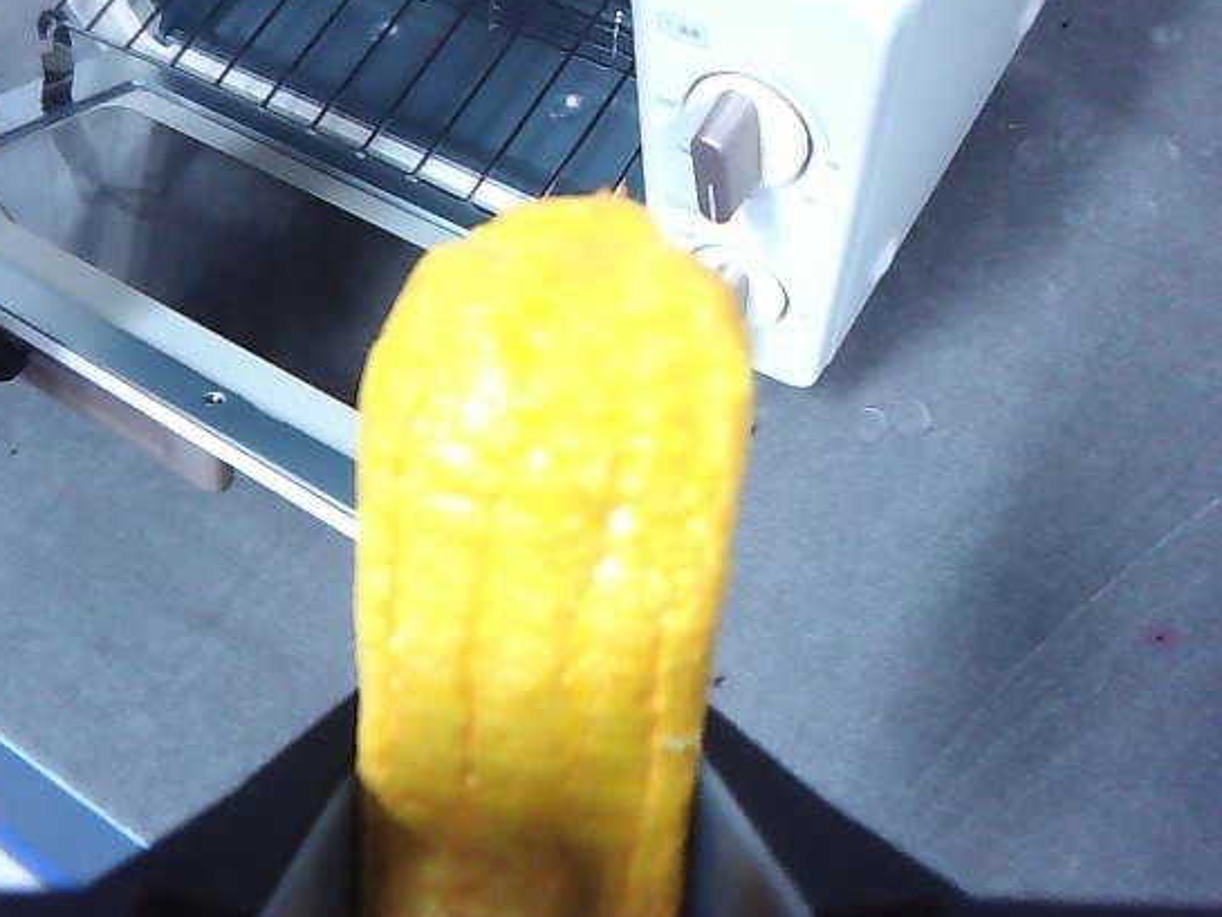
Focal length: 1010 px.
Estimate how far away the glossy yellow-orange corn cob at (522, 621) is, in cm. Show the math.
Real span ~ 3.3 cm
Opposite edges: (354, 618), (715, 625)
Span in the image = sqrt((715 - 354)**2 + (625 - 618)**2) = 361 px
Distance from the camera = focal length * real span / span in the image = 1010 * 3.3 / 361 = 9.2 cm
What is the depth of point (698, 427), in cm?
8.7
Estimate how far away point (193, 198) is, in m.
0.442
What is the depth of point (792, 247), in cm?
29.8
